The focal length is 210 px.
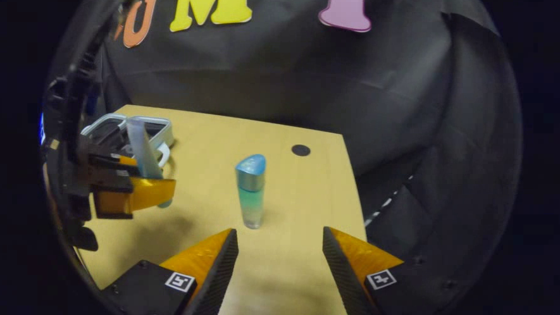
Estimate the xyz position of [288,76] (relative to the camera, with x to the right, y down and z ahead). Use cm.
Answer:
(2.6, -28.8, 58.0)

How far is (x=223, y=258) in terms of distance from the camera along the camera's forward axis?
104 millimetres

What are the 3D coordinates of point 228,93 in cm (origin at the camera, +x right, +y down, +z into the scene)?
(-18.2, -25.1, 64.9)

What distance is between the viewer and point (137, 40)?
0.56 m

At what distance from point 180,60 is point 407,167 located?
1051 millimetres

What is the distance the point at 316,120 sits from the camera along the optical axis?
0.67 m

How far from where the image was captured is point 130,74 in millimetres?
674

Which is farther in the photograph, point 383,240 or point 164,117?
point 383,240

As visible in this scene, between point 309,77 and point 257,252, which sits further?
point 309,77

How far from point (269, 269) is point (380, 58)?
0.68 meters

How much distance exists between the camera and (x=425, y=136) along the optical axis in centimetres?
62.2

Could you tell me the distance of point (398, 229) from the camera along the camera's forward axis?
80.8cm

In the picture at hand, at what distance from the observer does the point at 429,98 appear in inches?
20.87

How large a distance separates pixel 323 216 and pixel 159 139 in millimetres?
429

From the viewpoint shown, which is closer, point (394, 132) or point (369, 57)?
point (369, 57)

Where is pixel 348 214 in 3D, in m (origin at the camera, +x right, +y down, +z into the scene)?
(0.139, 0.136, 0.378)

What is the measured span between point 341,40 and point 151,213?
0.70 m

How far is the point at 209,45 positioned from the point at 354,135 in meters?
0.62

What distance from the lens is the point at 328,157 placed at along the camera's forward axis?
0.55m

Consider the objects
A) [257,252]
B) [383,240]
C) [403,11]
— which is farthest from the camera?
[383,240]

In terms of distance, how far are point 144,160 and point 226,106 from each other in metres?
0.55

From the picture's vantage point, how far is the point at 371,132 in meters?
0.66

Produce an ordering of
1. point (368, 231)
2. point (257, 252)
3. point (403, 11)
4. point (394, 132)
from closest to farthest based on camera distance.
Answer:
1. point (257, 252)
2. point (403, 11)
3. point (394, 132)
4. point (368, 231)
